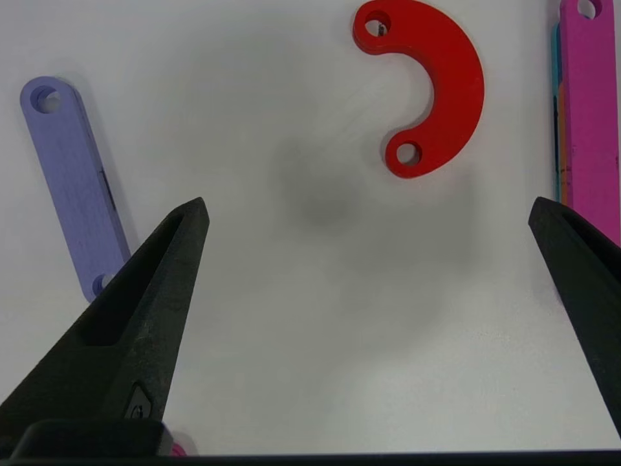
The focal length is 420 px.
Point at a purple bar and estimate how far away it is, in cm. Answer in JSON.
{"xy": [76, 187], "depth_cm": 15.1}
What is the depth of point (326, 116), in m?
0.164
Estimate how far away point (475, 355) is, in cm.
16.9
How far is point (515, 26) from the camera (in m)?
0.168
